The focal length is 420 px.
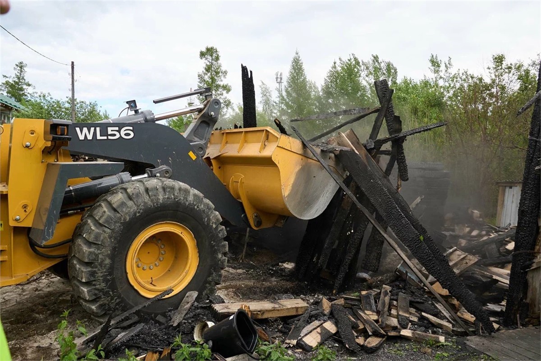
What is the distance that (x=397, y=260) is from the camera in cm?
621

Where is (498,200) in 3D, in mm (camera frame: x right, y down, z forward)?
(5536, 486, 10195)

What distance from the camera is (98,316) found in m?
3.52

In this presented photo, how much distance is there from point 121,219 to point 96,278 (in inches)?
20.4

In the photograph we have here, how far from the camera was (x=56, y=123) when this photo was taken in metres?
3.55

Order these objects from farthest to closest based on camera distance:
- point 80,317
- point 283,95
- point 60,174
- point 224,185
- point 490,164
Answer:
point 283,95 > point 490,164 > point 224,185 > point 80,317 > point 60,174

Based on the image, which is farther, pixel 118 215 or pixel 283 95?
pixel 283 95

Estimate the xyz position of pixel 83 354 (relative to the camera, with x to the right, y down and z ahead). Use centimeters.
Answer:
(-142, 133, 320)

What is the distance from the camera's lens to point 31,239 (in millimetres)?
3541

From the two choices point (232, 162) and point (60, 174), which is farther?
point (232, 162)

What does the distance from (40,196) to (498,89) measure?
11.7 m

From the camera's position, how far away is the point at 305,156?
5.05m

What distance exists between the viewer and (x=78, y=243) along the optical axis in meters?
3.47

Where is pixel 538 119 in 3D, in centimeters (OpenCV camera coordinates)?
(272, -62, 428)

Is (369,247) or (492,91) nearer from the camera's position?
(369,247)

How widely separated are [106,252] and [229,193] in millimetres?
1995

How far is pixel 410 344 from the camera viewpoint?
13.1 feet

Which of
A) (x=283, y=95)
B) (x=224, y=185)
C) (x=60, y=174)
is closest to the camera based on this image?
(x=60, y=174)

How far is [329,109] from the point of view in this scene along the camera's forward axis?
632 inches

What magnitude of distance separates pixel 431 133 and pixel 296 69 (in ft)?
23.5

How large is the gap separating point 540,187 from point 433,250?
1239mm

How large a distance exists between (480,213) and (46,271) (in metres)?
9.79

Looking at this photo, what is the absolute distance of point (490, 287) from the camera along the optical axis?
5.62m
